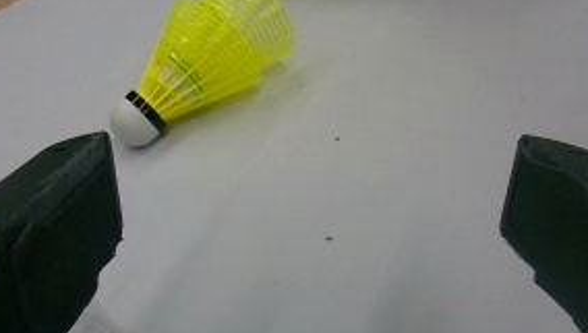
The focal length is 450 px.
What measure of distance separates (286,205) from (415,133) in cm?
7.7

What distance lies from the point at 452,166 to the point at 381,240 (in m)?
0.05

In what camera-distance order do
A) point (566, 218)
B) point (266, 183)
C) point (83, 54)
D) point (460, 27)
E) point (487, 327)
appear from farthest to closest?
point (83, 54) → point (460, 27) → point (266, 183) → point (487, 327) → point (566, 218)

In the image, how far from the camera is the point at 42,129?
27.2 centimetres

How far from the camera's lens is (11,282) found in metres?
0.06

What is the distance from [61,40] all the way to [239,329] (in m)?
0.30

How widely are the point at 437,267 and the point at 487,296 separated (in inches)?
0.79

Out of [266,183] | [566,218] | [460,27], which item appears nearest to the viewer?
[566,218]

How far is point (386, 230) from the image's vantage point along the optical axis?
19.1 cm

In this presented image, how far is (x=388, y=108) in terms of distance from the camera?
24.5 cm

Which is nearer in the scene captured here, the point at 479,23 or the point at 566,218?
the point at 566,218

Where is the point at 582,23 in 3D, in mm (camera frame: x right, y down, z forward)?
(176, -87, 278)

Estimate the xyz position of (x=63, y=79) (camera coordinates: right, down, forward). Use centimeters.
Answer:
(-16.2, -6.1, 31.0)

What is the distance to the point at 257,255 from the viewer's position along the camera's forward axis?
189 millimetres

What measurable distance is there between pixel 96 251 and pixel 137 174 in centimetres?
15.5

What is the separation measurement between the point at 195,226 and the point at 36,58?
0.23 meters

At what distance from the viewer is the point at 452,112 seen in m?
0.24

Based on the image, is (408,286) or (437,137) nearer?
(408,286)

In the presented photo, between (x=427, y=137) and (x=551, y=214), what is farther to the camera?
(x=427, y=137)

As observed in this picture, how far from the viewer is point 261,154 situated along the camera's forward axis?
232 mm

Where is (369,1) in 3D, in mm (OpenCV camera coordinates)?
(55, -121, 332)

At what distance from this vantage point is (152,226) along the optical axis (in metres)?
0.21

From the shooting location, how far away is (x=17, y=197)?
0.07 metres
